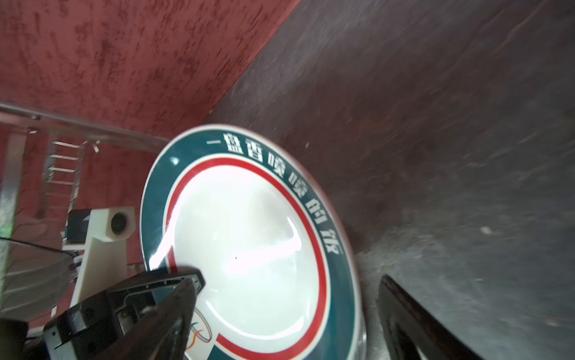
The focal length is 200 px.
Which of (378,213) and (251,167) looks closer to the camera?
(251,167)

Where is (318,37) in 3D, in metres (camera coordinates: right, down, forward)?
(0.060, -0.224, 0.355)

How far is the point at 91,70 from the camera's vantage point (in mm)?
518

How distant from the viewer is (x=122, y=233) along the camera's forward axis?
8.28 inches

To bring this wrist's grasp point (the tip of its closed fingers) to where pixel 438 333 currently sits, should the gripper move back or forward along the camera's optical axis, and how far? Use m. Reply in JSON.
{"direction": "back", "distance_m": 0.034}

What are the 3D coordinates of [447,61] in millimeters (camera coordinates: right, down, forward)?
(171, -111, 211)

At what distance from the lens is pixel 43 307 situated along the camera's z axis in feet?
1.056

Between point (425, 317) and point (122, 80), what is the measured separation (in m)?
0.753

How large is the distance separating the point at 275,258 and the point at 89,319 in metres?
0.159

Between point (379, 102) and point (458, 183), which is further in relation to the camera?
point (379, 102)

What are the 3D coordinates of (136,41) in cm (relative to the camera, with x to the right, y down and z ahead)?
(-34.0, -28.6, 46.5)

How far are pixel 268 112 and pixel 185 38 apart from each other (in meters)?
0.263

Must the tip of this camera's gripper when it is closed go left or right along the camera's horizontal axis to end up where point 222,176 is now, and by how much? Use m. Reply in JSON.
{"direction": "left", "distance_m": 0.046}

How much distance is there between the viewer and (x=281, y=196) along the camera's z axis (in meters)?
0.134

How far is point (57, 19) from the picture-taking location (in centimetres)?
40.5

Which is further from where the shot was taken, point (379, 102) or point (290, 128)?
point (290, 128)

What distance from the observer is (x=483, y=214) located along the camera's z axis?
17.7 centimetres

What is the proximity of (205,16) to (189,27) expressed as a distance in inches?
1.87

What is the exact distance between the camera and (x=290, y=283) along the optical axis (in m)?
0.144

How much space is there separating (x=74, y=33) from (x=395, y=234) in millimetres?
697

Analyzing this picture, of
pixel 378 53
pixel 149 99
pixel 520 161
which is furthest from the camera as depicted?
pixel 149 99

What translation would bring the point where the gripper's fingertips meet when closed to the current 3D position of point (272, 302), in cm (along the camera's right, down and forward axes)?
(-0.7, 4.1, 6.1)

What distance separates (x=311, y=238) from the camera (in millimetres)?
126

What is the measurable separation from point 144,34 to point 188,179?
471mm

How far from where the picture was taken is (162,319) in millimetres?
72

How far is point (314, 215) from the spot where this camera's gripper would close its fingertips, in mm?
41

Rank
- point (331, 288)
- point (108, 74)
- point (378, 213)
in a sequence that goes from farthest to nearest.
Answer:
1. point (108, 74)
2. point (378, 213)
3. point (331, 288)
